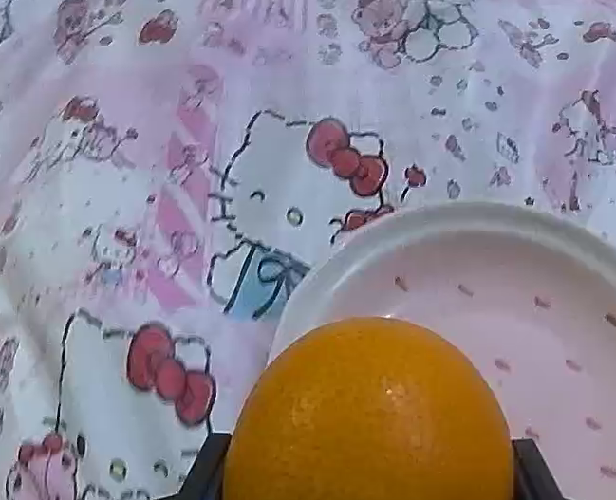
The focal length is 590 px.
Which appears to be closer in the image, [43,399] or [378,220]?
[43,399]

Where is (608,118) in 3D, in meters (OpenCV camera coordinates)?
(0.193, -0.090, 0.339)

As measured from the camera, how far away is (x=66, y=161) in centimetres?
29.8

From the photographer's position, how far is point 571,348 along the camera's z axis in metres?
0.26

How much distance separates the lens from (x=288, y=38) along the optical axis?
38.0 centimetres

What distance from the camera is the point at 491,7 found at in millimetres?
401

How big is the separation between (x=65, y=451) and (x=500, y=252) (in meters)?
0.22

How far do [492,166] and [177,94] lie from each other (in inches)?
7.39

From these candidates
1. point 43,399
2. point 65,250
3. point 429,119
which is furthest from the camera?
point 429,119

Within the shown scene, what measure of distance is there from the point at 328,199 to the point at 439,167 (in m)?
0.06

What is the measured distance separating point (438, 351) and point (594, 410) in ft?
0.61

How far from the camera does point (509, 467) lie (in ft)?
0.31

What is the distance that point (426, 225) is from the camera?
0.28 metres

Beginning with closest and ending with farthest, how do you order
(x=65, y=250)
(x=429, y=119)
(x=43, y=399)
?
1. (x=43, y=399)
2. (x=65, y=250)
3. (x=429, y=119)

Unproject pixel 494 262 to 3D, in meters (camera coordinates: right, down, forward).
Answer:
(0.093, 0.005, 0.281)

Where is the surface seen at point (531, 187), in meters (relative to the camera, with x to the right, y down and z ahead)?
(0.123, -0.036, 0.308)

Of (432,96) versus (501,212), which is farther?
(432,96)

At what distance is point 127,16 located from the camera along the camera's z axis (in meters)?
0.37

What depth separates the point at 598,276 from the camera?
26.5 cm

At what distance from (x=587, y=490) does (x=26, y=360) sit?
26.1 centimetres

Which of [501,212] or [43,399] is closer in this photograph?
[43,399]

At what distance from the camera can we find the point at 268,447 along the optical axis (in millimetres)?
89

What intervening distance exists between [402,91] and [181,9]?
16.4 cm
